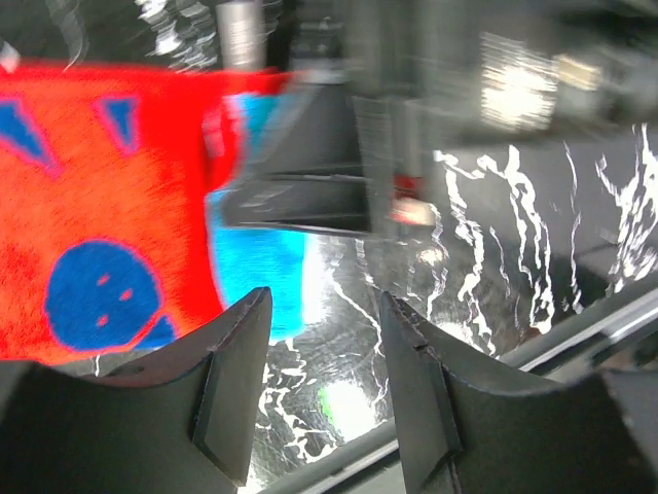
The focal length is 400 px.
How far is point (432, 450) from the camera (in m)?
0.080
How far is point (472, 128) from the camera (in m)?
0.139
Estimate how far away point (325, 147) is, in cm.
15.5
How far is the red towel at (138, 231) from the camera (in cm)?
19.5
